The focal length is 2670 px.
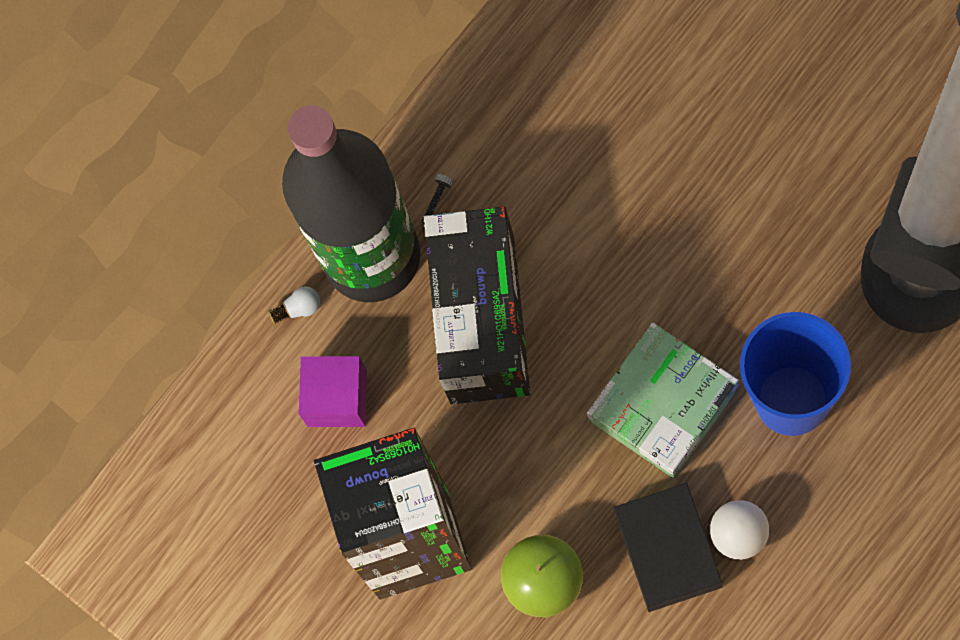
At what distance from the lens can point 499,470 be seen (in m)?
1.99

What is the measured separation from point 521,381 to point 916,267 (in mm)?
304

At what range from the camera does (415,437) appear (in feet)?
5.90

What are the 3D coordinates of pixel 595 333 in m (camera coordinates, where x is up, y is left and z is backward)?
(-0.010, -0.087, -2.013)

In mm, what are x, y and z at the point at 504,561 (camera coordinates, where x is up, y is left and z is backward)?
(-175, -18, -1936)

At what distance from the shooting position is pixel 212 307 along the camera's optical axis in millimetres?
2909

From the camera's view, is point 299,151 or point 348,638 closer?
point 299,151

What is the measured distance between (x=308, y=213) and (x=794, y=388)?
397mm

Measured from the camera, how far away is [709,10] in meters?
2.07

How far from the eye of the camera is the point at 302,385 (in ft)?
6.49

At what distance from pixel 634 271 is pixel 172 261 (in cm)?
101.2

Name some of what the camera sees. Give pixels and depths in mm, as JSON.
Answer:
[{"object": "bottle", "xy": [349, 208], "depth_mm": 1840}]

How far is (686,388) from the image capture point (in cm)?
196.7

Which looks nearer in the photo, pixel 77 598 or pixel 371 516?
pixel 371 516

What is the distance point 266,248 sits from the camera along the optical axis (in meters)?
2.92

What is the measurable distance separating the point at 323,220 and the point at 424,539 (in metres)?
0.23

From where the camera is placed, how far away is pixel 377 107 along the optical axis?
295.1cm
